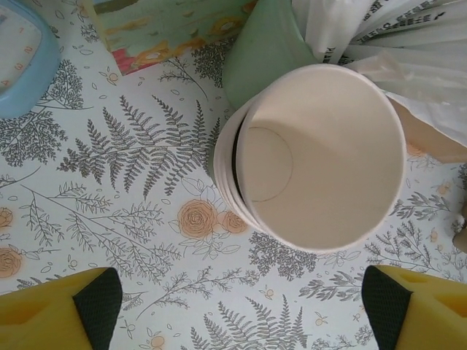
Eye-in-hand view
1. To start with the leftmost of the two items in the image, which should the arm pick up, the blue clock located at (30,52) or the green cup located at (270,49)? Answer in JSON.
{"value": "the blue clock"}
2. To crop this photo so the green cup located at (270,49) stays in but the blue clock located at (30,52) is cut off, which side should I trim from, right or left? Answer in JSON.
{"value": "left"}
